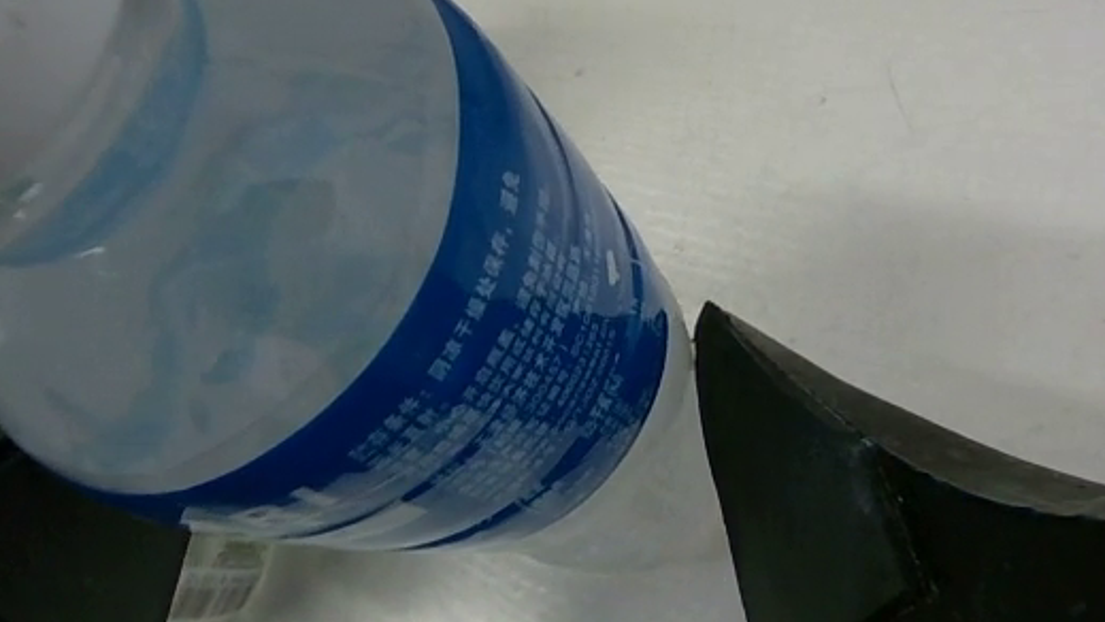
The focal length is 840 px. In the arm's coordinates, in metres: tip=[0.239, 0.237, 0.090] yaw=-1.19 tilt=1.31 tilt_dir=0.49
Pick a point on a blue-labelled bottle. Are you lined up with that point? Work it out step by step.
Blue-labelled bottle: at (290, 277)
Going straight down, the gripper lands at: (597, 419)
Offset right in the image ≈ 0.021 m, ignoring height (the point only appears left of the landing spot because of the viewpoint)
Offset up in the image ≈ -0.018 m, ignoring height (the point only appears above the landing spot because of the viewpoint)
Image right, in the arm's axes = (cos(yaw), sin(yaw)) = (cos(-1.19), sin(-1.19)) = (0.372, -0.928)
Image up, in the arm's axes = (-sin(yaw), cos(yaw)) = (0.928, 0.372)
Move = offset right × image right + offset up × image up = 0.021 × (0.372, -0.928) + (-0.018) × (0.928, 0.372) = (-0.009, -0.026) m
Goal = tip + move = (0.239, 0.237) + (-0.009, -0.026) = (0.230, 0.211) m
Distance to move = √((-0.009)² + (-0.026)²) = 0.028 m
Lined up (within 0.02 m)? 0.028 ≥ 0.02, so no
